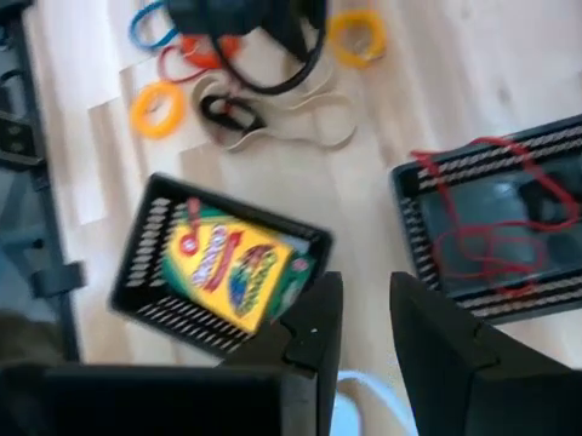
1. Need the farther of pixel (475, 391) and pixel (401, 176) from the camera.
Pixel (401, 176) sits farther back.
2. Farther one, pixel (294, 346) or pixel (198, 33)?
Pixel (198, 33) is more distant.
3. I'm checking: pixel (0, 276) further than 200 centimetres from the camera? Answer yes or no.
no
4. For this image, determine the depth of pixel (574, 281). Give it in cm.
It's 24.8 centimetres away.
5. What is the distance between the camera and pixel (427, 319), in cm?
Somewhere near 7.3 centimetres.
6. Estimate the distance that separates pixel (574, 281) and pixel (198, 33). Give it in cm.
Roughly 28.4 centimetres in a straight line.
